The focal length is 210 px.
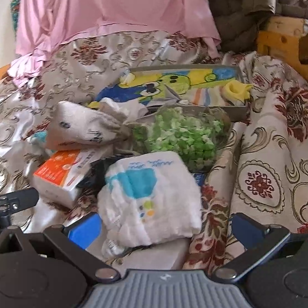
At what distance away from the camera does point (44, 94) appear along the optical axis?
61.7 centimetres

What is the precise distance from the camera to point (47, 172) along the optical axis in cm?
28.0

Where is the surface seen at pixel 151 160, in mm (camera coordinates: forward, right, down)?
(265, -3, 9)

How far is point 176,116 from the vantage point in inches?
13.74

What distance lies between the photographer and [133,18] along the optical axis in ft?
2.99

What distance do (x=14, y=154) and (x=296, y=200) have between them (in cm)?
50.6

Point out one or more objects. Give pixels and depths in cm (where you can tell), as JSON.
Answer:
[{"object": "grey tray", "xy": [242, 110], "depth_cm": 36.7}, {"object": "cartoon-print cloth", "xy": [164, 86]}]

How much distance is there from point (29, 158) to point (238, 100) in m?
0.42

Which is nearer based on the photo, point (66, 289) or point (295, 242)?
point (66, 289)

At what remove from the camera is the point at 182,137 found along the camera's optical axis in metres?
0.30

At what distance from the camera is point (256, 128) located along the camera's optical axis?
30.4cm

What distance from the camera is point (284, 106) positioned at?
0.30 m

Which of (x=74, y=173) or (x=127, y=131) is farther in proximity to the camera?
(x=127, y=131)

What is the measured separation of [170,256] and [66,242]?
0.15 metres

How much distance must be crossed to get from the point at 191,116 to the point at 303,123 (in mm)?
204

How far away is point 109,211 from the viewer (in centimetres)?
23.3

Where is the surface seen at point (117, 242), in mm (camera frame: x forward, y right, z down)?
(213, -42, 99)

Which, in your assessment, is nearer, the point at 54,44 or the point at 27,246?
the point at 27,246
